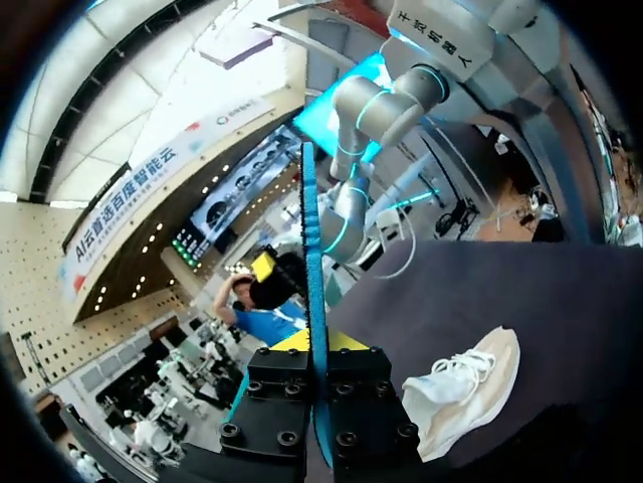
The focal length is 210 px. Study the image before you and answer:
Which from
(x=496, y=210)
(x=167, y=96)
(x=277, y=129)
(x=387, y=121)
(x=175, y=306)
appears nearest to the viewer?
(x=387, y=121)

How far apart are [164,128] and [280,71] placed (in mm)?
3288

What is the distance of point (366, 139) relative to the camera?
19.06 inches

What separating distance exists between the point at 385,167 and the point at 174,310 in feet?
27.35

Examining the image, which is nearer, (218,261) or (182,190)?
(182,190)

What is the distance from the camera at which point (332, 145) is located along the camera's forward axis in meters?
1.46

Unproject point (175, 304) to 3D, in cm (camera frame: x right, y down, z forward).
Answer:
(-553.8, 222.0, 661.2)

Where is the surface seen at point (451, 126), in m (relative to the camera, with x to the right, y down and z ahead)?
(1.150, -1.044, 1.365)

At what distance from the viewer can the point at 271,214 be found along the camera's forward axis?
6652mm

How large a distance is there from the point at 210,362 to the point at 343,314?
5.16 meters

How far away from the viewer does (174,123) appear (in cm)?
376.0

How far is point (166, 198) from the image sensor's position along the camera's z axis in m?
4.42

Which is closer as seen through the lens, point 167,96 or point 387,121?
point 387,121

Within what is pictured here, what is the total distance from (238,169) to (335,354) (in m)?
6.89

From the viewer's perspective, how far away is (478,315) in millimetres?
340

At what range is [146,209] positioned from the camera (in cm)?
411.9

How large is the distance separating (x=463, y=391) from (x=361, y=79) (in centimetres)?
59.3

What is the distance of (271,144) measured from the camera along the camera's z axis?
19.522 ft

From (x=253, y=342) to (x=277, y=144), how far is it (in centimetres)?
564.5

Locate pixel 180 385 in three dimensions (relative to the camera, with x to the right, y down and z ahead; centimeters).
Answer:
(-368.2, 368.7, 382.1)

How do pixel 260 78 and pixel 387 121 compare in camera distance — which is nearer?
pixel 387 121

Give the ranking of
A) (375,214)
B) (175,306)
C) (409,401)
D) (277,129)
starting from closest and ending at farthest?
(409,401), (375,214), (277,129), (175,306)

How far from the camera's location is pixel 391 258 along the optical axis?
99.4 cm
